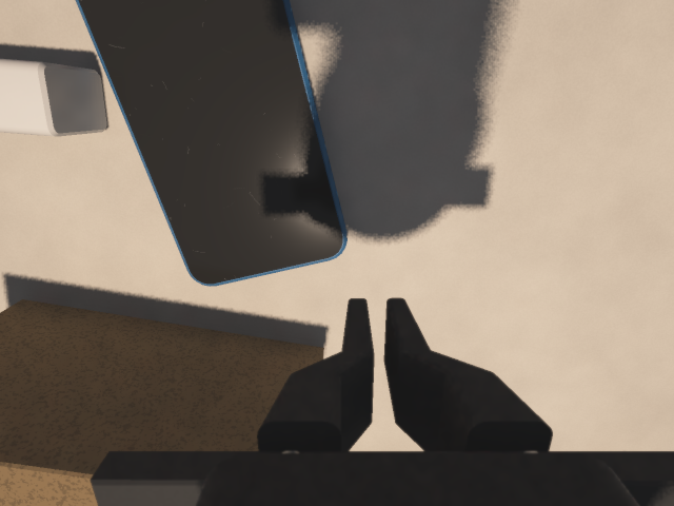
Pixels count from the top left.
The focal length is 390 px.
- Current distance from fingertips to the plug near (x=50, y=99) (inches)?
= 5.3
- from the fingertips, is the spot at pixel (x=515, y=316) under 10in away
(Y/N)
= Y
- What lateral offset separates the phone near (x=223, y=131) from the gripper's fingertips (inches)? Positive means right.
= -2.3
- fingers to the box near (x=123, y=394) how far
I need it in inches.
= 4.3
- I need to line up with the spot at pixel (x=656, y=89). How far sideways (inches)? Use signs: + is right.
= +4.7
